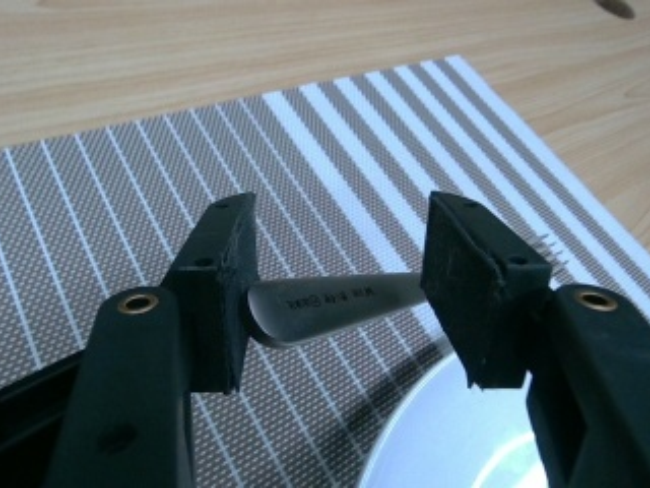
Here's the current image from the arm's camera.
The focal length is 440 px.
For the log: distance between point 151,82 and point 539,108 in millimetres? A rough figure will do. -> about 238 mm
distance from point 514,72 to point 214,326 in millimetres? A rough figure will do. -> about 303 mm
So which is further, point 216,379 or point 648,96? -> point 648,96
Determine whether point 214,326 or point 514,72 is closer to the camera. -> point 214,326
What's the straight distance from point 76,222 over to point 648,96 in millimetres? A rough figure will do. -> about 400 mm
